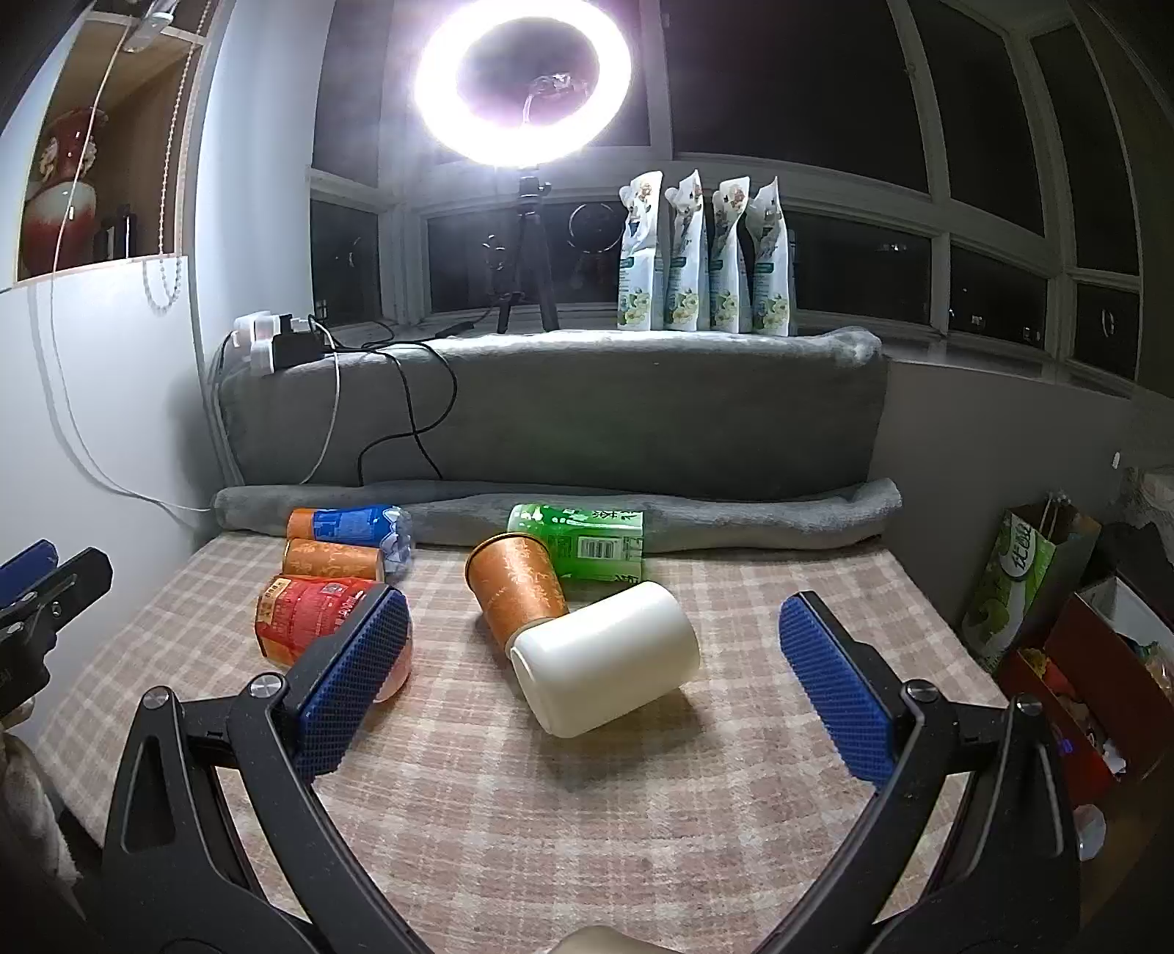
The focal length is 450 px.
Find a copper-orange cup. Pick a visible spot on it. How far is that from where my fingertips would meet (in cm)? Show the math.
Where the fingertips would meet: at (593, 588), depth: about 12.9 cm
Copper-orange cup: at (511, 577), depth: about 30.5 cm
Forward = object depth - fingertip depth = 30.5 - 12.9 = 17.6 cm
Right of the fingertips: about -5.5 cm
Down from the fingertips: about 4.3 cm
Straight-line distance = sqrt(forward^2 + right^2 + down^2) = sqrt(17.6^2 + (-5.5)^2 + 4.3^2) = 18.9 cm
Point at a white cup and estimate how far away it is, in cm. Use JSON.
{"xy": [593, 664], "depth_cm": 22.3}
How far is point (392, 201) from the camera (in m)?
0.998
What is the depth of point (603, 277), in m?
1.164
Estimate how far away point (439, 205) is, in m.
1.043
